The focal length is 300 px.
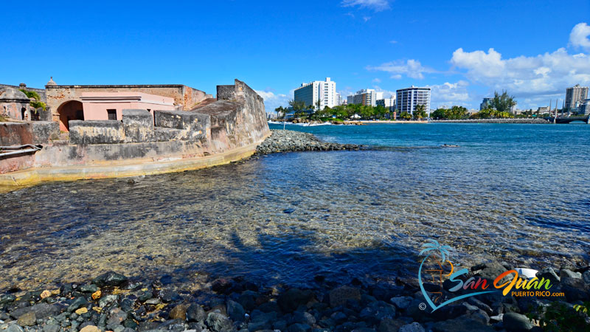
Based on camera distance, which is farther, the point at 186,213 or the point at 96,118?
the point at 96,118

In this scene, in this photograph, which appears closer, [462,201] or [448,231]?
[448,231]

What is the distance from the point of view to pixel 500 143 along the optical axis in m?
33.8

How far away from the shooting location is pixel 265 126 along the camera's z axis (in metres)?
34.2

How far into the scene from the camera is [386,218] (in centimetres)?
687

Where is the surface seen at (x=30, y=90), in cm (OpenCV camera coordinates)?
(-2117, -605, 2439)

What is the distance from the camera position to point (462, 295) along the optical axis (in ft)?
12.0

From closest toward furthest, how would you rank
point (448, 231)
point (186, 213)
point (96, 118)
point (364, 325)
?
point (364, 325), point (448, 231), point (186, 213), point (96, 118)

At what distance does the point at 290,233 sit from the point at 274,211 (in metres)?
1.53

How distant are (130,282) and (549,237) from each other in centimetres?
709

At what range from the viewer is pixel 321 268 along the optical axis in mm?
4535

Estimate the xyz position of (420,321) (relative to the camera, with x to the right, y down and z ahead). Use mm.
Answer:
(1309, 1616, 3172)

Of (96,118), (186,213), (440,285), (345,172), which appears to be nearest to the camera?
(440,285)

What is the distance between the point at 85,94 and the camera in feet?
53.2

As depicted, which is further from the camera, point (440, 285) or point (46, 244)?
point (46, 244)

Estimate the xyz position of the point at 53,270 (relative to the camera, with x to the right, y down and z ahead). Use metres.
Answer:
(-3.49, 1.51, 4.40)

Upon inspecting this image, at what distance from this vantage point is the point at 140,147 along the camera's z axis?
1205 centimetres

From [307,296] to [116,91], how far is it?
18.3 meters

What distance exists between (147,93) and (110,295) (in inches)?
663

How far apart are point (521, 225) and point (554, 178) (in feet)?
25.8

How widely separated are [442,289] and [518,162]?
1742 centimetres

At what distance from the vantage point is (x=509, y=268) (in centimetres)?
436

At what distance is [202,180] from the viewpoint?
11.0 m
